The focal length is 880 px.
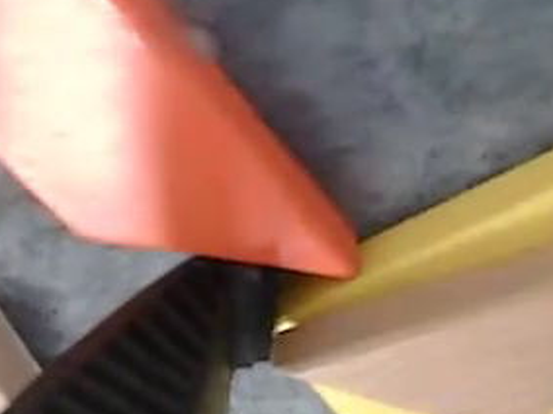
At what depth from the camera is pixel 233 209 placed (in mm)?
103

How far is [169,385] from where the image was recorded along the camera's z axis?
0.320 feet

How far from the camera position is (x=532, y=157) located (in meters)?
0.100

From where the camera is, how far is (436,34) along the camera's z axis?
0.092 meters

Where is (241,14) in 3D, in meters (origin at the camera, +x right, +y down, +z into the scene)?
(-0.004, -0.020, 0.093)

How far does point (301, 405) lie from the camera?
130 mm

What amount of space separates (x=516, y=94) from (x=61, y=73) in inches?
1.91

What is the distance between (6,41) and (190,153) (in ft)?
0.072

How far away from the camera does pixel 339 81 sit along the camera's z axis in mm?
97

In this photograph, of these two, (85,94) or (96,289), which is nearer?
(85,94)

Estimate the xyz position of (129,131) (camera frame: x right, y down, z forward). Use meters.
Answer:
(-0.016, -0.008, 0.097)

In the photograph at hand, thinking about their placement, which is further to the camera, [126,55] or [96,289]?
[96,289]

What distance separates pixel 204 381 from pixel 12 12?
1.70 inches

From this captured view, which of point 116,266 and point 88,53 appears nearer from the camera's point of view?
point 88,53

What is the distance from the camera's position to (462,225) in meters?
0.103

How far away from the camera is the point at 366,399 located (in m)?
0.118

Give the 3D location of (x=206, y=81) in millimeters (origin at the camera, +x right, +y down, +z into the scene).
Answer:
(-7, -13, 92)

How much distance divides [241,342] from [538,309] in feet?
0.117

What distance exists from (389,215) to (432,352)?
0.056 feet

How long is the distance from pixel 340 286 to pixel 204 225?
2.0 centimetres

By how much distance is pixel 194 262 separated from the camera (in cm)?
11.3
